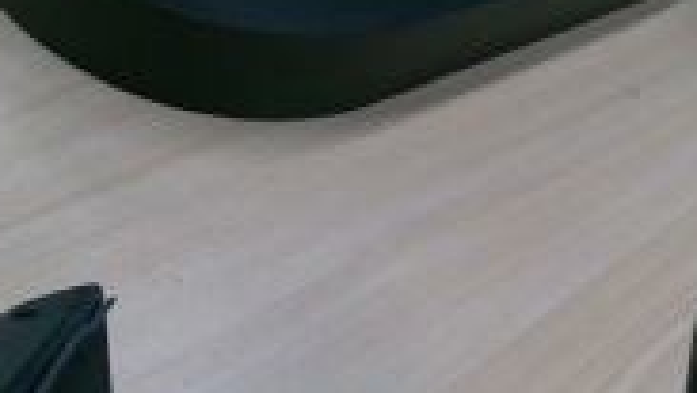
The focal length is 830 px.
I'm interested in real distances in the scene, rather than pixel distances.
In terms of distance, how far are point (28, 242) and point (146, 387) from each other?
0.137 ft

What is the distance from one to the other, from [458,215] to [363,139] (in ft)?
0.108

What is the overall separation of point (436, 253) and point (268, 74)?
6.1 cm

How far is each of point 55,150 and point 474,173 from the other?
0.362 feet

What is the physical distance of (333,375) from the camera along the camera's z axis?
0.178 m

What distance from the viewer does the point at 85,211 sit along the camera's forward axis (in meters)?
0.184

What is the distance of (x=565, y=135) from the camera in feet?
0.838

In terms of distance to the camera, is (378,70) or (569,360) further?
(378,70)

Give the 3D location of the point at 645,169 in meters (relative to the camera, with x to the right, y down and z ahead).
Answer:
(0.091, -0.008, 0.258)

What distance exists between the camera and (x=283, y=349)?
0.178 m

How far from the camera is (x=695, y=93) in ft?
0.960

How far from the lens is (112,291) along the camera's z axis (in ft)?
0.570

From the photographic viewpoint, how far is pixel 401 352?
0.612 ft

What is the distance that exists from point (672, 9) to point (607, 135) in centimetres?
9.0

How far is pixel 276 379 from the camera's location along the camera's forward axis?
0.172 metres

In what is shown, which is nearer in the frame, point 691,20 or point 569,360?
point 569,360

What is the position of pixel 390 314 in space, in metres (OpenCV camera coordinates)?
(0.010, 0.028, 0.193)

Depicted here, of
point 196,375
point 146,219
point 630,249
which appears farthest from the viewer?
point 630,249

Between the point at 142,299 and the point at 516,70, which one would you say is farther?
the point at 516,70

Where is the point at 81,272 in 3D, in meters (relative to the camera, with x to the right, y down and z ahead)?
(-0.057, 0.016, 0.174)

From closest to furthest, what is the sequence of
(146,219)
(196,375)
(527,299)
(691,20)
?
(196,375) → (146,219) → (527,299) → (691,20)

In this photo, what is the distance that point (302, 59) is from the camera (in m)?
0.205

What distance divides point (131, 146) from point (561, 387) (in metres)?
0.118
